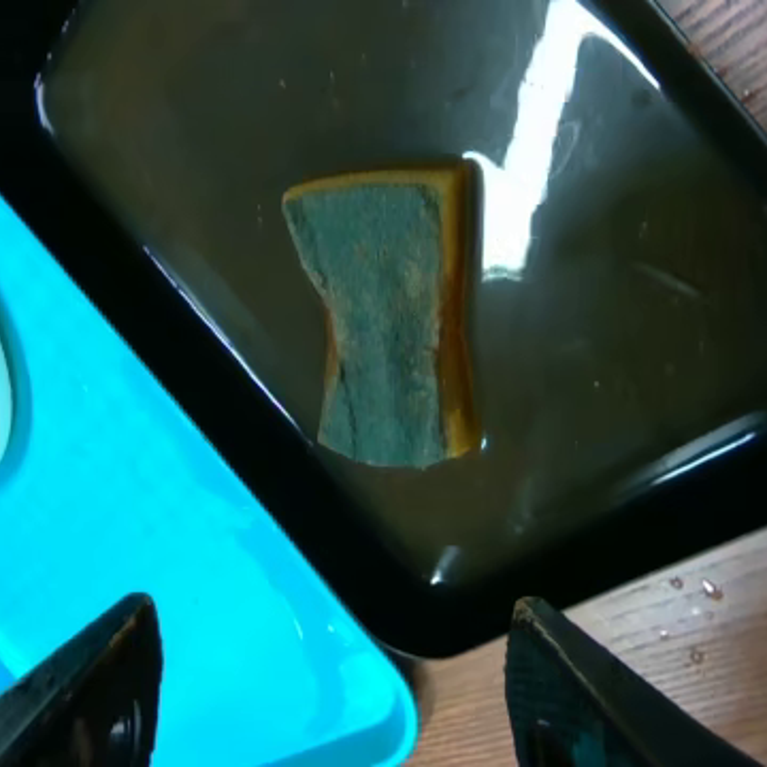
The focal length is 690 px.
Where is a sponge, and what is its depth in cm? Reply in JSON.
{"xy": [376, 222], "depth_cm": 20.7}
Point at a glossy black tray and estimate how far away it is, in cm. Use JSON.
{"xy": [746, 395], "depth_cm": 20.2}
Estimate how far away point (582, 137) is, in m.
0.196
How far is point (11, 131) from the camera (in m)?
0.259
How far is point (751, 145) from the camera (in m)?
0.175
